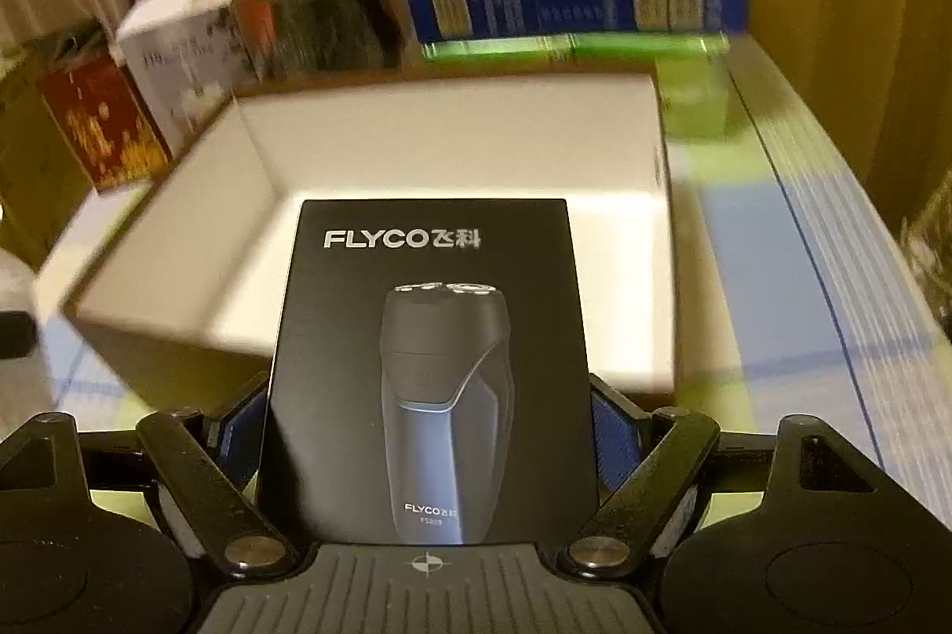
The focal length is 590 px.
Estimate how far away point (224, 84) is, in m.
0.522
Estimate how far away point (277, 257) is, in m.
0.474
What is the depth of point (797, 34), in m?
0.600
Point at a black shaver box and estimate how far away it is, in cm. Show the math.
Location: (429, 377)
Endpoints: (272, 374), (587, 370)
Apparent size = sqrt((587 - 272)^2 + (374 - 370)^2) = 315 px
Actual size: about 6.9 cm
Distance from the camera = focal length * actual size / apparent size = 590 * 6.9 / 315 = 12.9 cm
